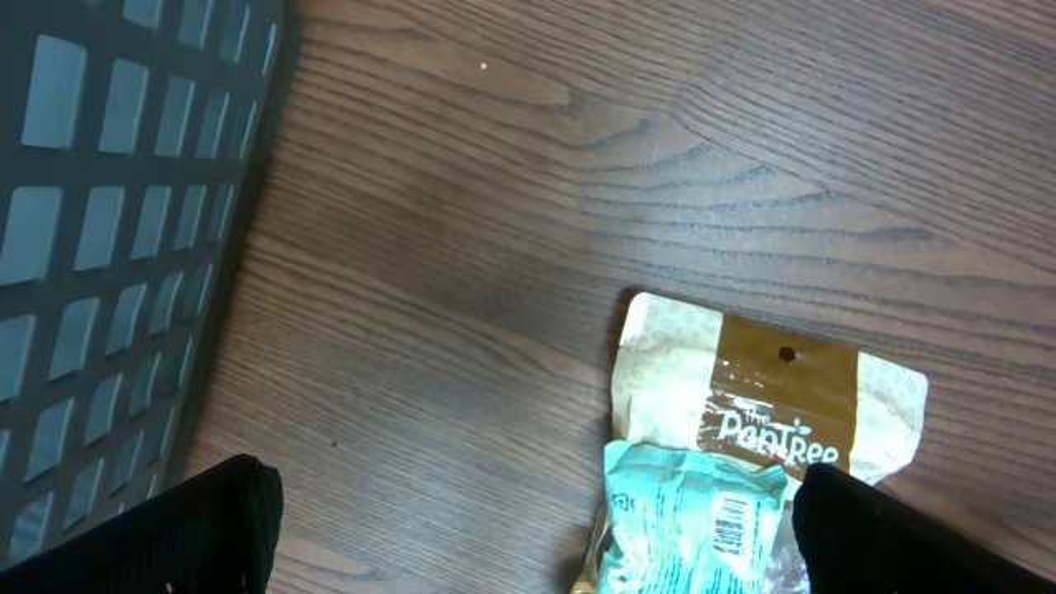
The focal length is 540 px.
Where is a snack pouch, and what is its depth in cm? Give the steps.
Position in the image: (695, 505)
Edges: (611, 517), (776, 524)
Span in the image = √((776 - 611)² + (524 - 517)²) = 165 px
Actual span ≈ 7.2 cm
Depth = focal length × actual span / span in the image = 540 × 7.2 / 165 = 23.6 cm
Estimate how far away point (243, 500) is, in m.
0.087
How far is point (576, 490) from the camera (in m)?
0.291
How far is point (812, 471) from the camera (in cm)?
9.2
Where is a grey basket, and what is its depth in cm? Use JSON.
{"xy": [137, 96], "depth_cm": 15.1}
